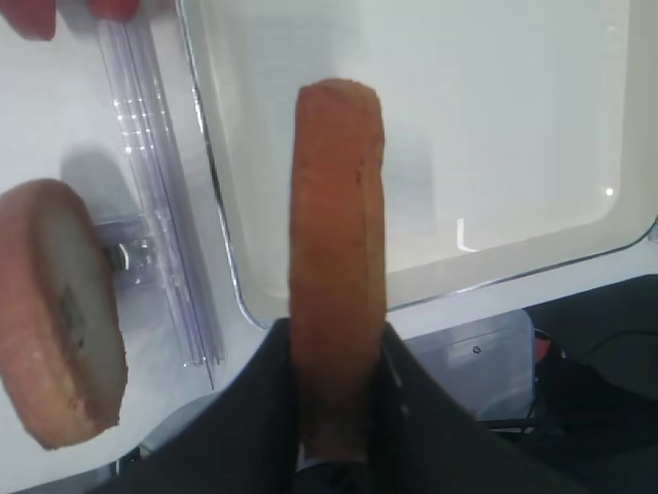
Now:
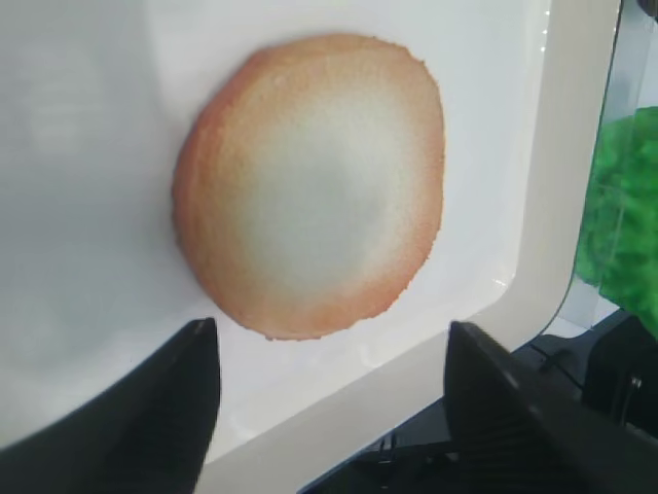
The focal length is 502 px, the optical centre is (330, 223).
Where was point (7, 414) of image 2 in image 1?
[250, 206]
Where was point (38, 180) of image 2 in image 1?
[278, 76]
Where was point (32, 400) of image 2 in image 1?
[262, 202]
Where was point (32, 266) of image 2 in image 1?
[271, 122]
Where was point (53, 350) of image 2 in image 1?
[275, 174]
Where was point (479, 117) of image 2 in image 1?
[559, 64]
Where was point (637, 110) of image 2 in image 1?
out of view
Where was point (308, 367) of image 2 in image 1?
[421, 233]
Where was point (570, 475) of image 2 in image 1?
on the gripper
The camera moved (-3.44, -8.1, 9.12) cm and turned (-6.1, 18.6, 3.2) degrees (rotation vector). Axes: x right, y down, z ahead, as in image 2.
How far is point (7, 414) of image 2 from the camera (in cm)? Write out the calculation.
In image 1: (250, 206)
Lens distortion: small
Corrected for the turn = (250, 206) rotated by (6.1, -18.6, -3.2) degrees = (63, 157)
Disparity in y = 157 − 414 = -257 px
Pixels from centre = 157 − 223 = -66 px
Depth = (focal length × move down − pixels from centre × move ahead) / disparity = (502 × (-8.1) − (-66) × 9.12) / (-257) = (-4066.2 − (-601.92)) / (-257) = -3464.28 / (-257) = 13.5 cm
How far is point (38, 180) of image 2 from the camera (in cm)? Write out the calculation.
In image 1: (278, 76)
Lens distortion: small
Corrected for the turn = (278, 76) rotated by (6.1, -18.6, -3.2) degrees = (84, 6)
Disparity in y = 6 − 180 = -174 px
Pixels from centre = 6 − 223 = -217 px
Depth = (focal length × move down − pixels from centre × move ahead) / disparity = (502 × (-8.1) − (-217) × 9.12) / (-174) = (-4066.2 − (-1979.04)) / (-174) = -2087.16 / (-174) = 12.0 cm
